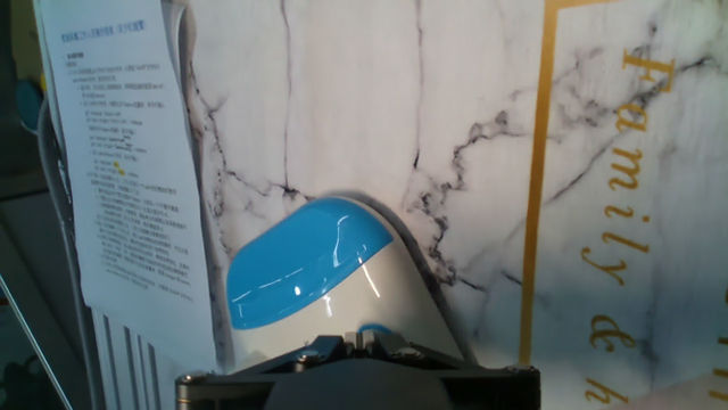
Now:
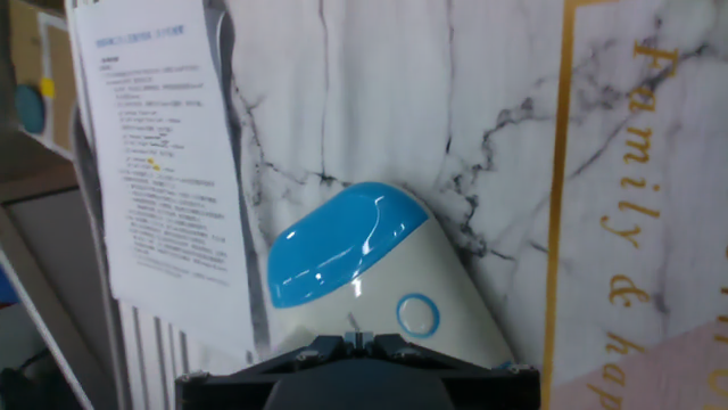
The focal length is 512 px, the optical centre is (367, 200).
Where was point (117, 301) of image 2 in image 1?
[90, 309]
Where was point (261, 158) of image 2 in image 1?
[223, 166]
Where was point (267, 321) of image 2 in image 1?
[231, 340]
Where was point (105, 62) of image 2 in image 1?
[70, 57]
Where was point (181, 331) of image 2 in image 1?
[149, 344]
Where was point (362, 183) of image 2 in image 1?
[325, 198]
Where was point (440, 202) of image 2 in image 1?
[407, 222]
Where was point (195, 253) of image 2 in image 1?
[159, 264]
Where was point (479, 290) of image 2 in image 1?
[449, 322]
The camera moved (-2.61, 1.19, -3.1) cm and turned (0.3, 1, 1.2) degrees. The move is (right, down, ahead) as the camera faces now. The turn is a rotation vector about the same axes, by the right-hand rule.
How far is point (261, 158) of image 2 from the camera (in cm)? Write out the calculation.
In image 1: (223, 166)
Lens distortion: small
Corrected for the turn = (223, 166) rotated by (-0.3, -1, -1.2) degrees = (213, 172)
Disparity in x = 213 - 261 = -48 px
Pixels from centre = 213 - 367 = -154 px
Depth = (focal length × move right - pixels from centre × move ahead) / disparity = (512 × (-2.61) - (-154) × (-3.1)) / (-48) = (-1336.32 - 477.4) / (-48) = -1813.72 / (-48) = 37.8 cm
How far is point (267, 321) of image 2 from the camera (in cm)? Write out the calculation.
In image 1: (231, 340)
Lens distortion: small
Corrected for the turn = (231, 340) rotated by (-0.3, -1, -1.2) degrees = (224, 346)
Disparity in x = 224 - 267 = -43 px
Pixels from centre = 224 - 367 = -143 px
Depth = (focal length × move right - pixels from centre × move ahead) / disparity = (512 × (-2.61) - (-143) × (-3.1)) / (-43) = (-1336.32 - 443.3) / (-43) = -1779.62 / (-43) = 41.4 cm
